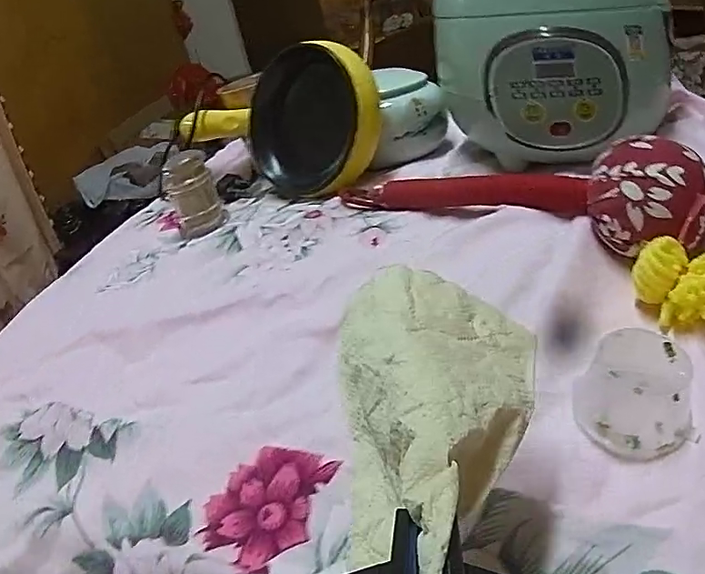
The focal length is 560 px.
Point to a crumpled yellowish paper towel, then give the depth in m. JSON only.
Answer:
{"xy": [432, 377], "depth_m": 0.135}

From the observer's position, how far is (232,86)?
625 millimetres

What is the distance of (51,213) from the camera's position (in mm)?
1853

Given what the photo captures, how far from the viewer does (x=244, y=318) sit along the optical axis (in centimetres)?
36.7

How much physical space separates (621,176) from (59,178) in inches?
80.73

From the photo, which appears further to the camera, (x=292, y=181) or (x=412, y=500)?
(x=292, y=181)

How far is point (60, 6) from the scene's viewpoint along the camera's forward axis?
1.774 m

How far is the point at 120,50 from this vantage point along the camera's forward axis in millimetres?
2091

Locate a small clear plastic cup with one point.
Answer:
(637, 396)

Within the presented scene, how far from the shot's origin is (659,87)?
41.0 cm

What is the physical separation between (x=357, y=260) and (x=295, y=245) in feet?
0.236

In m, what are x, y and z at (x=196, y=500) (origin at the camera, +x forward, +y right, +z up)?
(0.241, -0.075, -0.096)

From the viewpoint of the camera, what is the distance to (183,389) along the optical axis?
316mm

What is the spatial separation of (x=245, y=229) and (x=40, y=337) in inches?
8.20

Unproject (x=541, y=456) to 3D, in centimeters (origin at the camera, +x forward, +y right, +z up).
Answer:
(20.7, 7.6, -6.7)

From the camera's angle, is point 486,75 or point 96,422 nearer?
point 96,422

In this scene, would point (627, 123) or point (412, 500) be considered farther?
point (627, 123)

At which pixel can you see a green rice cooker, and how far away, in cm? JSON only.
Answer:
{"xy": [551, 50], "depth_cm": 38.5}

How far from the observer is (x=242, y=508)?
23.0cm

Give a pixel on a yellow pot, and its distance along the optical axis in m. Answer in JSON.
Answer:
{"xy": [314, 123], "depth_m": 0.526}

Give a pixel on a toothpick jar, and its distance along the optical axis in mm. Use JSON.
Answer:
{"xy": [194, 196], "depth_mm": 532}

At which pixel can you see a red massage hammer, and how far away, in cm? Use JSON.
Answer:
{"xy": [650, 196], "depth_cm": 28.6}

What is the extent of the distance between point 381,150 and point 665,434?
392 millimetres
